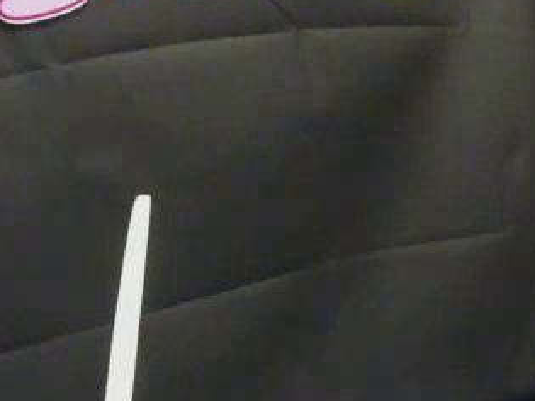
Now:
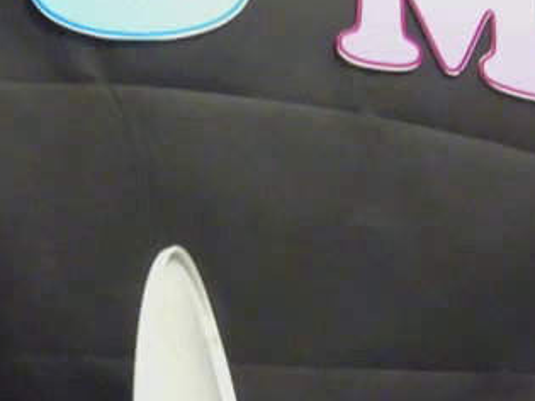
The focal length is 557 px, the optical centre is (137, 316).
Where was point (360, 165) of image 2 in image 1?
[64, 118]
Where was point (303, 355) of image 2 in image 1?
[94, 318]
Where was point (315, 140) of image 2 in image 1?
[7, 111]
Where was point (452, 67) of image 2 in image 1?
out of view
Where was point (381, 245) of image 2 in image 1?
[120, 186]
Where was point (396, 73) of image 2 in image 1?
[68, 15]
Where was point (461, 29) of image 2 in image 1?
out of view
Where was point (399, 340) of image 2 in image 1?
[188, 271]
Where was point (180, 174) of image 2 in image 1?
out of view
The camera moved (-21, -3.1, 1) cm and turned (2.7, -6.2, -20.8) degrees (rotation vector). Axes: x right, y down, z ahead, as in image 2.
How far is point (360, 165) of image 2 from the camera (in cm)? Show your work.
Match in image 1: (64, 118)
Lens distortion: too large to triangulate
Depth ≈ 65.7 cm
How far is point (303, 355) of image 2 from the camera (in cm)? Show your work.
Match in image 1: (94, 318)
Lens distortion: too large to triangulate
Depth ≈ 73.9 cm
